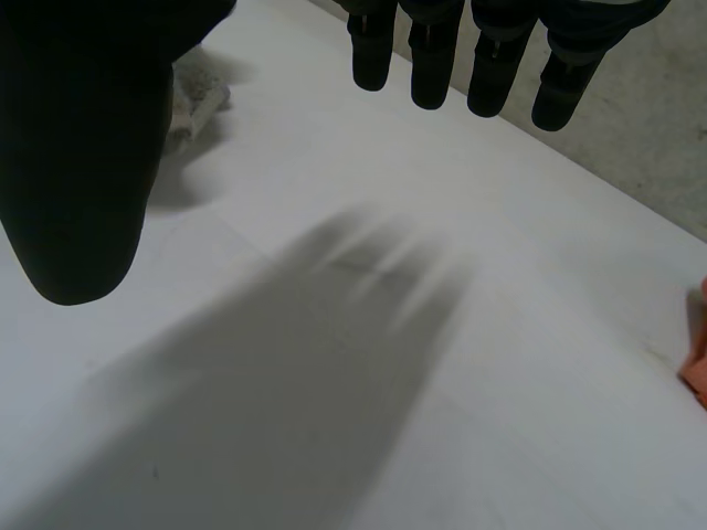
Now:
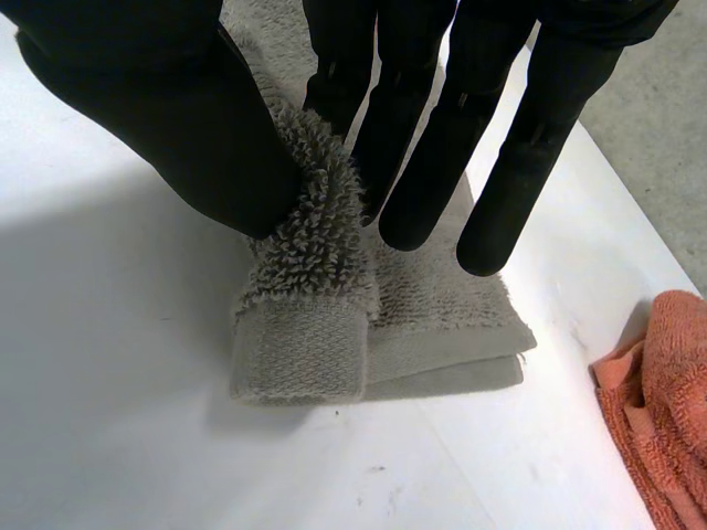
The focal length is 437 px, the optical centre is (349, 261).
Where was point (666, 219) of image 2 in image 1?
[669, 204]
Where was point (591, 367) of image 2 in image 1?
[680, 375]
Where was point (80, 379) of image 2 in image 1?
out of view
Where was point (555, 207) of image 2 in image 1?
[571, 235]
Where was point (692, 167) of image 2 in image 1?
[670, 152]
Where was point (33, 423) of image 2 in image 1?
out of view
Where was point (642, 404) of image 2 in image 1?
out of view
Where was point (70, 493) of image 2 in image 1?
out of view
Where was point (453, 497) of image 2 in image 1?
out of view
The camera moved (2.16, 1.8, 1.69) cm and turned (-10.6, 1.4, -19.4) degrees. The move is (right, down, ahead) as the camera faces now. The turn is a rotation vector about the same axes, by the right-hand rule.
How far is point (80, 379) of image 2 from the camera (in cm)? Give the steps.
Same point in image 1: out of view, so can't triangulate
Estimated depth ≈ 11.2 cm
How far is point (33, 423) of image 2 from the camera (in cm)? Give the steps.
Same point in image 1: out of view, so can't triangulate
Estimated depth ≈ 10.2 cm
